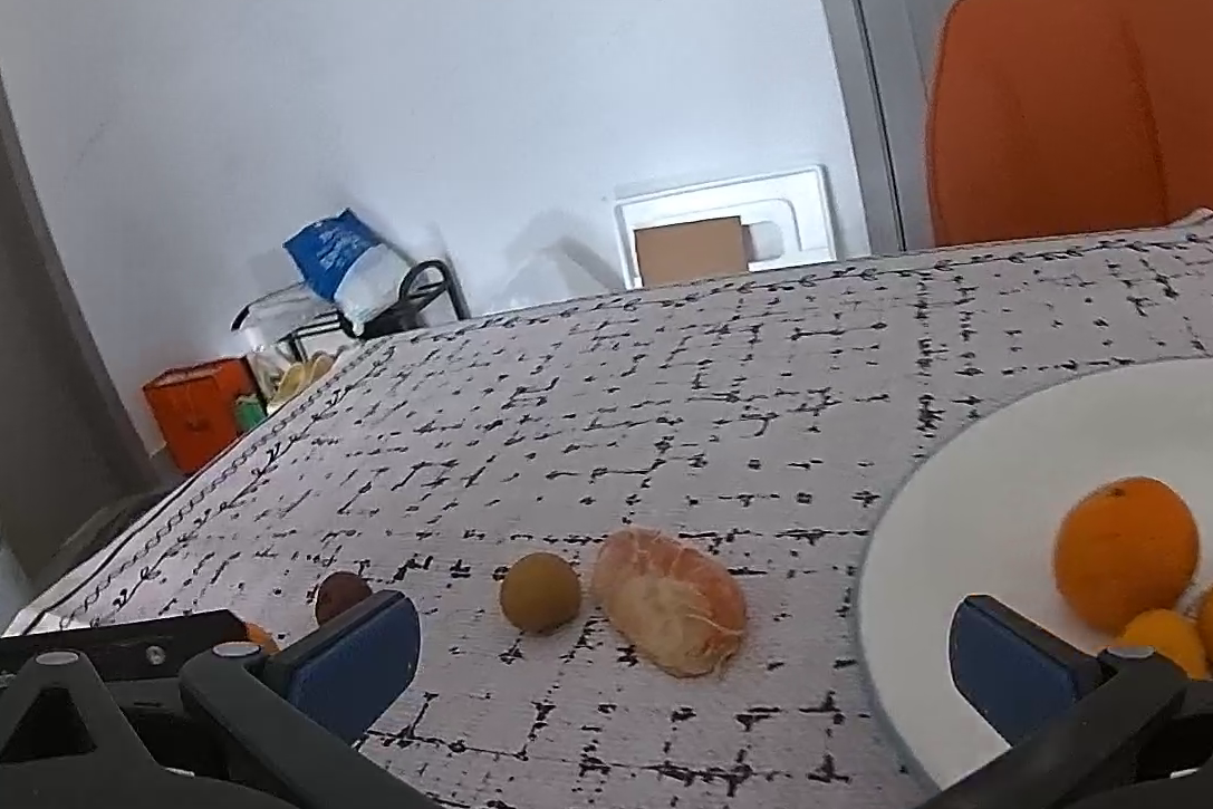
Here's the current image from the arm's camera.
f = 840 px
Query: the peeled segment at pixel (665, 591), width
Roughly is fine. Tell me briefly.
Result: roughly 37 millimeters
Query: the brown fruit at pixel (541, 591), width
Roughly is fine. Tell me briefly.
Result: roughly 27 millimeters
